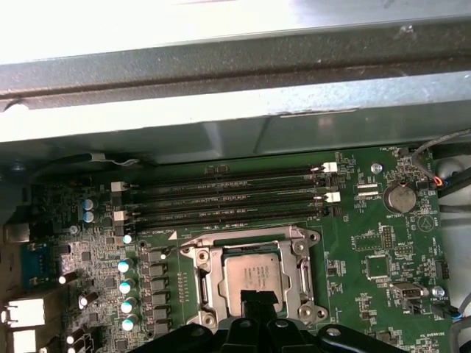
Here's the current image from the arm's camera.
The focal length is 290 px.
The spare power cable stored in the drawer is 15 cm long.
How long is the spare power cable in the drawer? 15 cm
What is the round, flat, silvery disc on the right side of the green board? It is a coin cell battery.
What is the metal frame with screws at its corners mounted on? It is mounted on the green circuit board.
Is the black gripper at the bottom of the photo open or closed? The gripper looks closed, with its fingertips together.
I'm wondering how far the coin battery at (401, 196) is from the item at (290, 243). 3.5 inches
